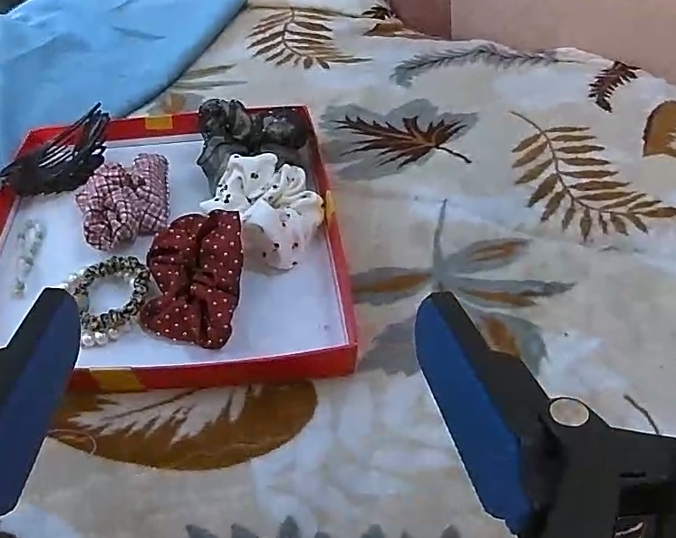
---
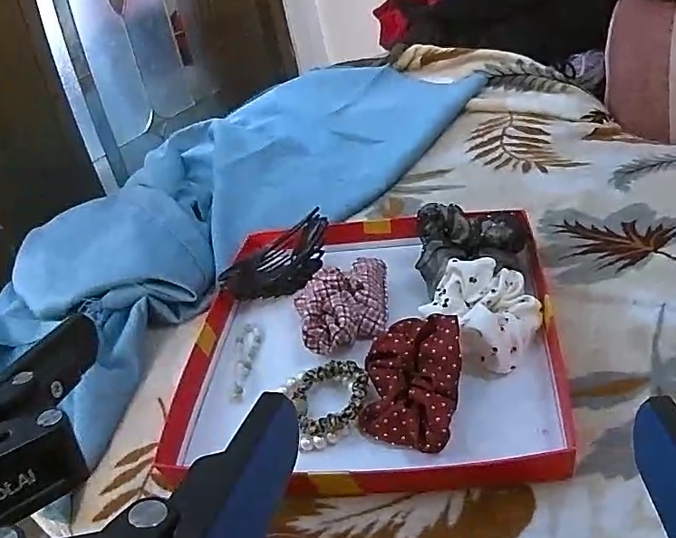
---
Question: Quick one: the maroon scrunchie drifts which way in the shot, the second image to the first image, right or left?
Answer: Left

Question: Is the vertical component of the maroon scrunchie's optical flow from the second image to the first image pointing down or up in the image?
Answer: Up

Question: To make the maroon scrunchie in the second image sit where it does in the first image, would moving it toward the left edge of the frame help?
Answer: Yes

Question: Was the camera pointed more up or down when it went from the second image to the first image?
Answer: Down

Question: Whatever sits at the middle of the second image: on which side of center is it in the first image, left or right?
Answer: Left

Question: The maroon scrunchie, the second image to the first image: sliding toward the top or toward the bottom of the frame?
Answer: Toward the top

